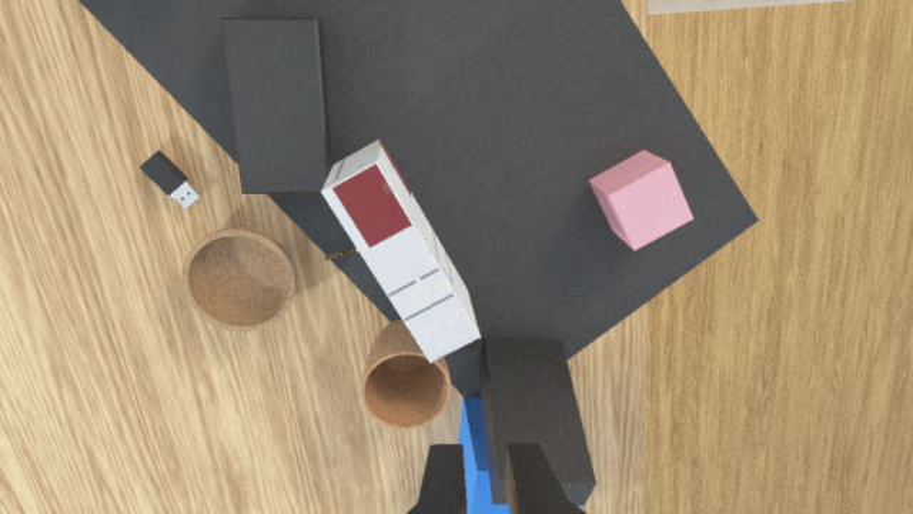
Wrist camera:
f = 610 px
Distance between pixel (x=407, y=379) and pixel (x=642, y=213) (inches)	7.4
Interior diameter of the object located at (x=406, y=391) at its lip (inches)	2.0
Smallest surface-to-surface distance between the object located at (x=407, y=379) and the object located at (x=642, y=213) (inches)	5.2
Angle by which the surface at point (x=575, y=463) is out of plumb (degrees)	21
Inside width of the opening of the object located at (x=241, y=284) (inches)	2.3
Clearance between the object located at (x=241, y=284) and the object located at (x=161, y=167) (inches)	0.8
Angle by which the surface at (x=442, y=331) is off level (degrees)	0
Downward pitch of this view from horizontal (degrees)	69
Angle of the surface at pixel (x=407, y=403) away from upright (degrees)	5
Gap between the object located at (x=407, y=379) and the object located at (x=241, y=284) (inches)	2.2
